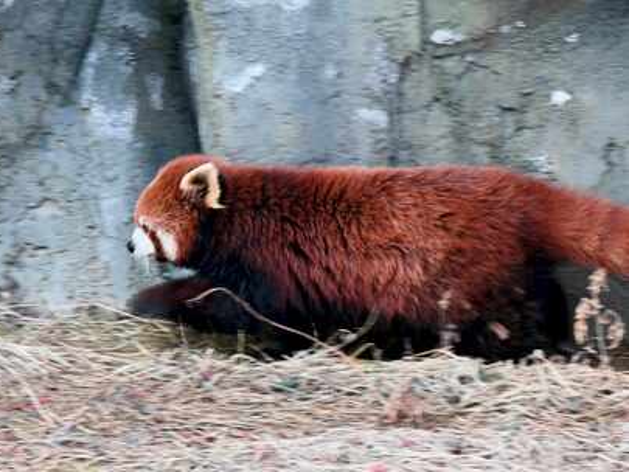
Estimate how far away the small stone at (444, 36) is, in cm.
1203.9
